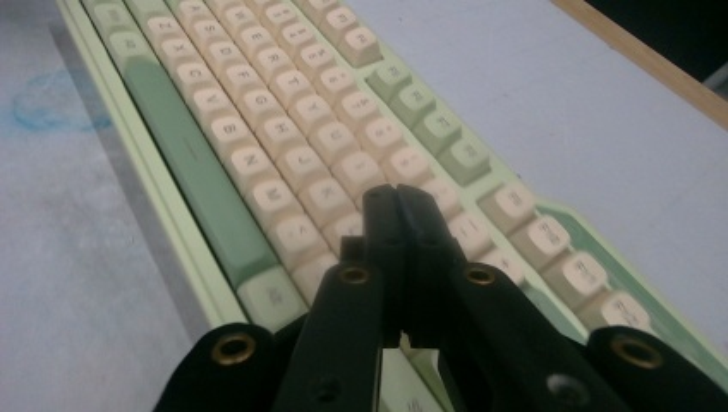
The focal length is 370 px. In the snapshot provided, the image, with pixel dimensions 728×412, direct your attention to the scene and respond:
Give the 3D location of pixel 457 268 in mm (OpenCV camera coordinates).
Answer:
(19, 13, 76)

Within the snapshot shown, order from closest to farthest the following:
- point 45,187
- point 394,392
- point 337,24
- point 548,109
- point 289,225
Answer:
1. point 394,392
2. point 289,225
3. point 45,187
4. point 337,24
5. point 548,109

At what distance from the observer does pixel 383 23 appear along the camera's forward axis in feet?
0.907

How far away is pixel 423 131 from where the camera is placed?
6.78 inches

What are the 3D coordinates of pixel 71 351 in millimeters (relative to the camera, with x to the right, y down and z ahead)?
(-101, 50, 128)

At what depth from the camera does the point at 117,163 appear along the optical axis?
0.171 m

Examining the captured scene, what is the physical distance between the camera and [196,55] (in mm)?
178

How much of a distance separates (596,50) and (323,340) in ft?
1.194

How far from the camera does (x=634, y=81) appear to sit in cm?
30.0

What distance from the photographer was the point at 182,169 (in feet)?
0.471

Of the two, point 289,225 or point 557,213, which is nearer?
point 289,225

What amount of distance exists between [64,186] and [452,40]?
10.22 inches

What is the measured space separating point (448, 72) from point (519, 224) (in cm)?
14.6

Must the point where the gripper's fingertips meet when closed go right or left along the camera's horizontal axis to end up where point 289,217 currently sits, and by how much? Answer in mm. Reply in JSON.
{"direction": "left", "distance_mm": 37}

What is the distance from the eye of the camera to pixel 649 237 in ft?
0.696

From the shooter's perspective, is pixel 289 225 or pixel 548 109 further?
pixel 548 109

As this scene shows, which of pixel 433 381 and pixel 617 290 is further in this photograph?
pixel 617 290

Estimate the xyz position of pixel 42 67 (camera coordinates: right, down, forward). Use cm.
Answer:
(-16.6, -7.2, 19.2)

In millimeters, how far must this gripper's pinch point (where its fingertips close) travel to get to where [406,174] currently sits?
49

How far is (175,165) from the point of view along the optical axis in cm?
14.5

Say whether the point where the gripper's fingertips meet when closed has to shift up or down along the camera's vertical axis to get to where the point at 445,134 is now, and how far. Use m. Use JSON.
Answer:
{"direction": "up", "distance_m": 0.038}

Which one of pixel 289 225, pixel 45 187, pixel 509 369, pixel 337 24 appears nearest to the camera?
pixel 509 369

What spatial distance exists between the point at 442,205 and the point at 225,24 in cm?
14.9

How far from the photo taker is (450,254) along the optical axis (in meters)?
0.080

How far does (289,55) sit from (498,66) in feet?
0.537

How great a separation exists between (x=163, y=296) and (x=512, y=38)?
0.304m

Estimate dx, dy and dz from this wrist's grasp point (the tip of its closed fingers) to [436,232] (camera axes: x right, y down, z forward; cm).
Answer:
(0.8, 0.0, -2.7)
